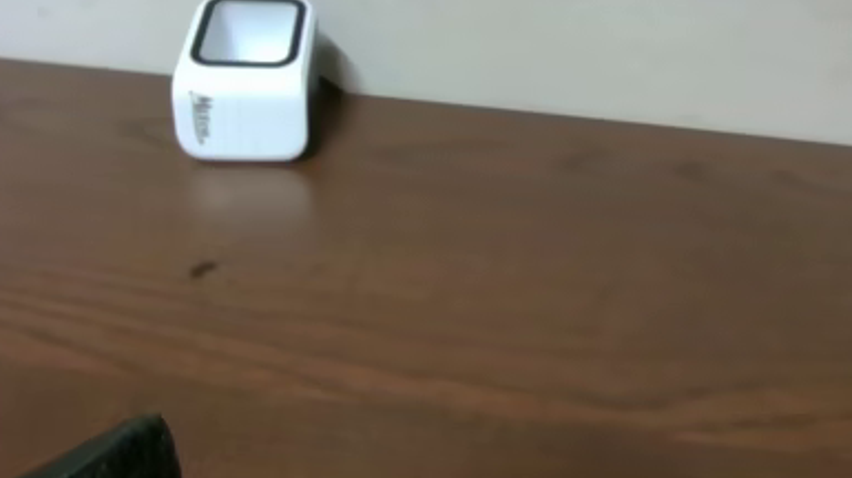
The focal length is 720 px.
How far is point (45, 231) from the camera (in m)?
0.413
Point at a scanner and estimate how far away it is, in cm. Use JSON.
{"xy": [242, 78], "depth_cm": 47.0}
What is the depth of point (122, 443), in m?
0.086
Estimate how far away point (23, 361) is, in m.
0.324
